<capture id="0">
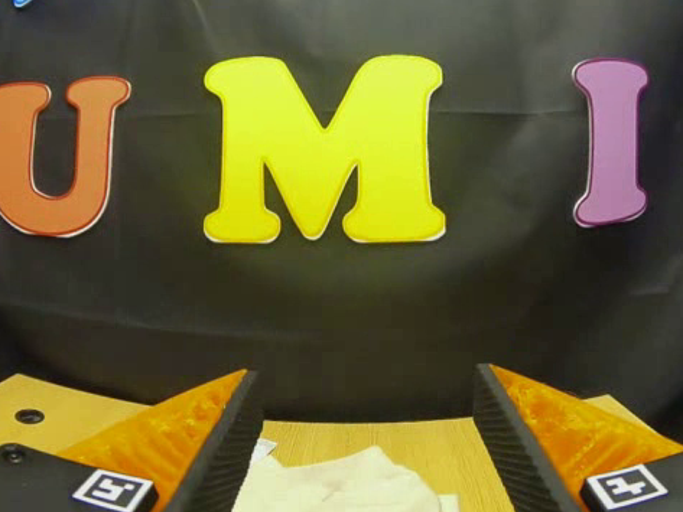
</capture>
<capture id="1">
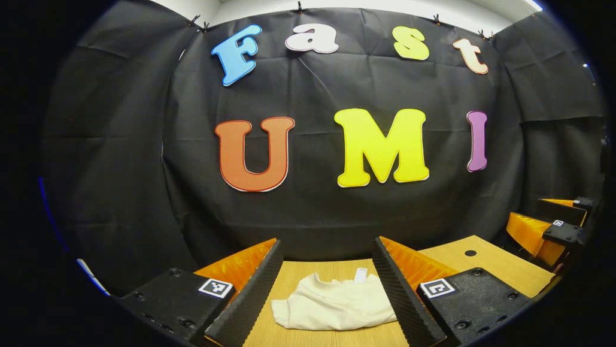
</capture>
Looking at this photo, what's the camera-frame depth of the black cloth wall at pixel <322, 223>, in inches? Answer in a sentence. The black cloth wall at pixel <322, 223> appears at a camera distance of 26.0 in.
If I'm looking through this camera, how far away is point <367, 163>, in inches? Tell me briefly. Point <367, 163> is at a depth of 24.1 in.
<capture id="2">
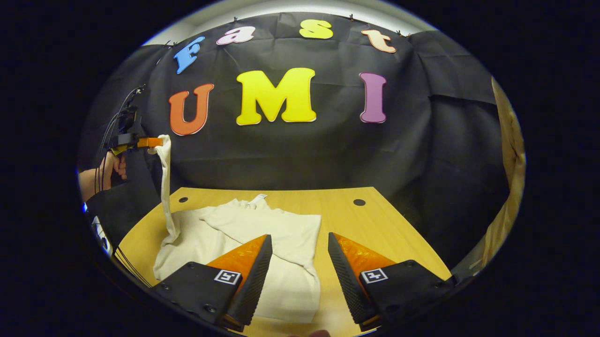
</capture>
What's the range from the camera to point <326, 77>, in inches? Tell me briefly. The z-distance from the camera to point <326, 77> is 23.2 in.
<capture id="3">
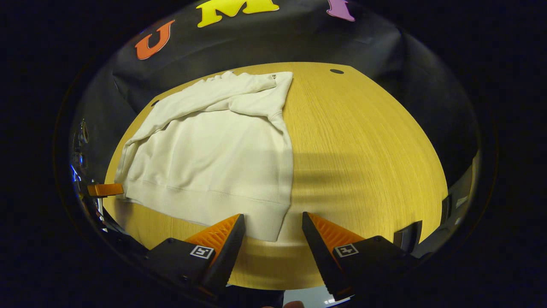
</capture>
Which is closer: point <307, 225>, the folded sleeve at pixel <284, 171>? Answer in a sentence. Between point <307, 225> and the folded sleeve at pixel <284, 171>, the one that comes first in depth is point <307, 225>.
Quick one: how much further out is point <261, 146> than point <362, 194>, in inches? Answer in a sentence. Subtracting the depth of point <362, 194> from that of point <261, 146> gives 2.3 in.
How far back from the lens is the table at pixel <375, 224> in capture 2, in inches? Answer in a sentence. The table at pixel <375, 224> in capture 2 is at a depth of 17.6 in.
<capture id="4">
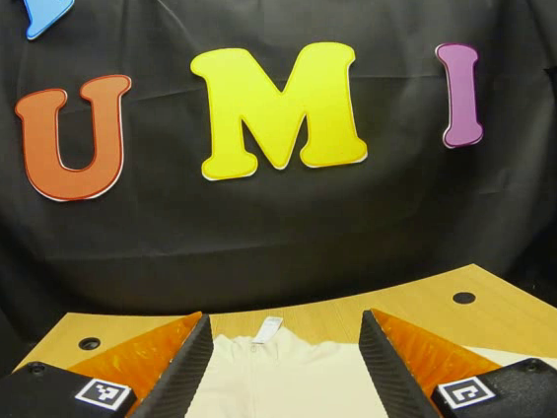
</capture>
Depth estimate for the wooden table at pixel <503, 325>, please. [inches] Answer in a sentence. The distance between the lens and the wooden table at pixel <503, 325> is 20.0 in.
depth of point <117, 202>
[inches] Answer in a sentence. From the viewpoint of this photo, point <117, 202> is 24.9 in away.
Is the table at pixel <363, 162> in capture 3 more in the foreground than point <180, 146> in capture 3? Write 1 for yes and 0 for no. 1
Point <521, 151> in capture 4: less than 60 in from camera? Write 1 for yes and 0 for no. 1
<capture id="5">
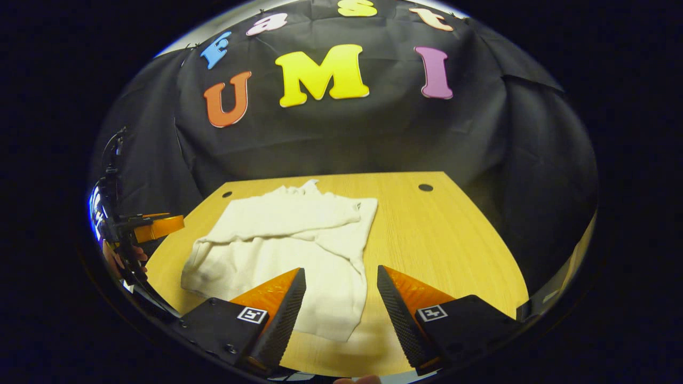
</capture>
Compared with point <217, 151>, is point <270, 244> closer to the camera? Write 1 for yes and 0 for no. 1
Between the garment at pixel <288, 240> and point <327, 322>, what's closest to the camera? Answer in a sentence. Between the garment at pixel <288, 240> and point <327, 322>, the one that comes first in depth is point <327, 322>.
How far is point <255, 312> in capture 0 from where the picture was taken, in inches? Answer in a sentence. From the lens, point <255, 312> in capture 0 is about 28.1 in away.
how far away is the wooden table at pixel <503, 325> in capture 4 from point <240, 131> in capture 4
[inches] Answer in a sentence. distance from point <240, 131> in capture 4 to the wooden table at pixel <503, 325> in capture 4 is roughly 29.0 in
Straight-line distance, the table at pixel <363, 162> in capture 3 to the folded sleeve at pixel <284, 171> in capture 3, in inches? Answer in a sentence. Going straight from the table at pixel <363, 162> in capture 3 to the folded sleeve at pixel <284, 171> in capture 3 covers 4.9 in.
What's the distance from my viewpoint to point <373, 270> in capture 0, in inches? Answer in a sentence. Measured from the camera, point <373, 270> in capture 0 is 27.1 in away.
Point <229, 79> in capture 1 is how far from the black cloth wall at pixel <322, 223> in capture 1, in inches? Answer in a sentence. From the black cloth wall at pixel <322, 223> in capture 1 to point <229, 79> in capture 1 it is 27.5 in.
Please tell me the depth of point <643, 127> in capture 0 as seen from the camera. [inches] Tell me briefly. Point <643, 127> in capture 0 sits 26.0 in from the camera.
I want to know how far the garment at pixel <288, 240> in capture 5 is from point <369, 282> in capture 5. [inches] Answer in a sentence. The segment joining the garment at pixel <288, 240> in capture 5 and point <369, 282> in capture 5 has a length of 9.1 in.
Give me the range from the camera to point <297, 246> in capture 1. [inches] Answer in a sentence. From where the picture was taken, point <297, 246> in capture 1 is about 27.0 in away.
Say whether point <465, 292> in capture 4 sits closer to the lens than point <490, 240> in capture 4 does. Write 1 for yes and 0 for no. 1
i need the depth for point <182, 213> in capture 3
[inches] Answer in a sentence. In camera coordinates, point <182, 213> in capture 3 has a depth of 6.2 in.
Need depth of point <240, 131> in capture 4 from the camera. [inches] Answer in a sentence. Point <240, 131> in capture 4 has a depth from the camera of 24.3 in.
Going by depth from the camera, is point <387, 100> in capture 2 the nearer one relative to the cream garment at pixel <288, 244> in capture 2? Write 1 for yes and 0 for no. 0
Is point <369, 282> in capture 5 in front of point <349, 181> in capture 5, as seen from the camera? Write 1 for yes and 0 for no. 1
